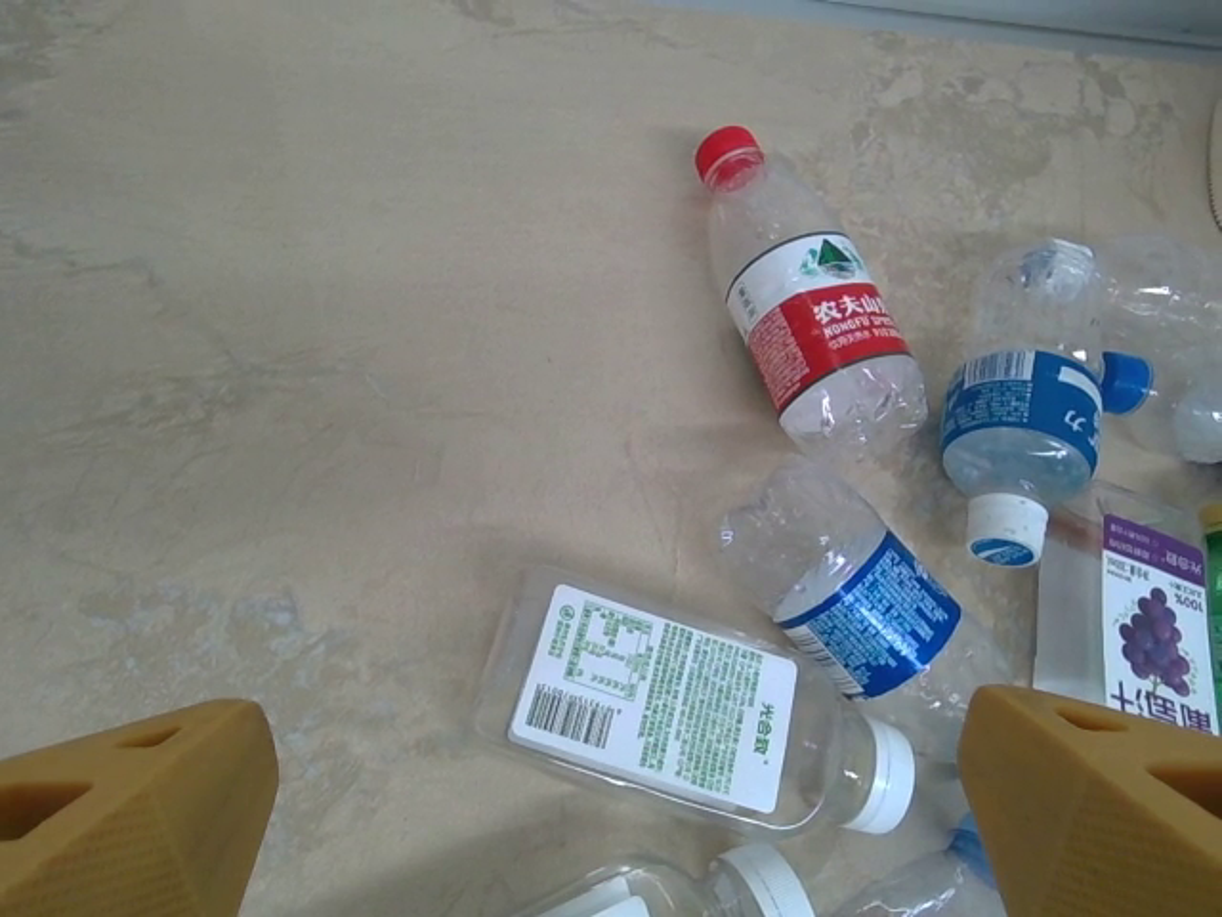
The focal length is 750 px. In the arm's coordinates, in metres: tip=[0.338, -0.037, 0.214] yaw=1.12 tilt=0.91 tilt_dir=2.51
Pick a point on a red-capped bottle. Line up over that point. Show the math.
Red-capped bottle: pixel (812, 325)
Spot straight below the gripper: (482, 772)
Error right in the image ≈ 0.118 m
Error up in the image ≈ 0.170 m
Image right, in the arm's axes = (cos(yaw), sin(yaw)) = (cos(1.12), sin(1.12)) = (0.436, 0.900)
Image up, in the arm's axes = (-sin(yaw), cos(yaw)) = (-0.900, 0.436)
Move = error right × image right + error up × image up = 0.118 × (0.436, 0.900) + 0.170 × (-0.900, 0.436) = (-0.102, 0.180) m
New position = tip + move = (0.338, -0.037) + (-0.102, 0.180) = (0.236, 0.143) m
Length of the move = √((-0.102)² + 0.180²) = 0.207 m
Lined up before moving (within 0.02 m)? 0.207 ≥ 0.02, so no
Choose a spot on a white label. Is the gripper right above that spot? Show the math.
White label: pixel (661, 698)
Spot straight below the gripper: (482, 772)
Error right in the image ≈ 0.056 m
Error up in the image ≈ 0.024 m
Image right, in the arm's axes = (cos(yaw), sin(yaw)) = (cos(1.12), sin(1.12)) = (0.436, 0.900)
Image up, in the arm's axes = (-sin(yaw), cos(yaw)) = (-0.900, 0.436)
Move = error right × image right + error up × image up = 0.056 × (0.436, 0.900) + 0.024 × (-0.900, 0.436) = (0.003, 0.061) m
New position = tip + move = (0.338, -0.037) + (0.003, 0.061) = (0.341, 0.024) m
Length of the move = √(0.003² + 0.061²) = 0.061 m
Lined up (within 0.02 m)? 0.061 ≥ 0.02, so no
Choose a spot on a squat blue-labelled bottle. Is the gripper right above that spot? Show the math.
Squat blue-labelled bottle: pixel (1022, 411)
Spot straight below the gripper: (482, 772)
Error right in the image ≈ 0.214 m
Error up in the image ≈ 0.145 m
Image right, in the arm's axes = (cos(yaw), sin(yaw)) = (cos(1.12), sin(1.12)) = (0.436, 0.900)
Image up, in the arm's axes = (-sin(yaw), cos(yaw)) = (-0.900, 0.436)
Move = error right × image right + error up × image up = 0.214 × (0.436, 0.900) + 0.145 × (-0.900, 0.436) = (-0.037, 0.256) m
New position = tip + move = (0.338, -0.037) + (-0.037, 0.256) = (0.301, 0.219) m
Length of the move = √((-0.037)² + 0.256²) = 0.259 m
Lined up (within 0.02 m)? 0.259 ≥ 0.02, so no
